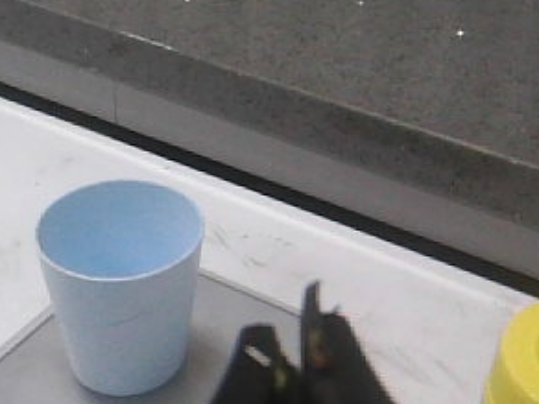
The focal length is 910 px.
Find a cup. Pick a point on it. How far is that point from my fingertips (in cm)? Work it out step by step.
Where the fingertips would meet: at (303, 392), depth: about 11.7 cm
Cup: at (120, 242), depth: about 43.7 cm
Forward = object depth - fingertip depth = 43.7 - 11.7 = 32.0 cm
Right of the fingertips: about -8.0 cm
Down from the fingertips: about 1.6 cm
Total distance = sqrt(forward^2 + right^2 + down^2) = sqrt(32.0^2 + (-8.0)^2 + 1.6^2) = 33.0 cm
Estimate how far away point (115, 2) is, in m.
0.691
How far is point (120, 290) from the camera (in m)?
0.380
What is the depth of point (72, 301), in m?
0.391
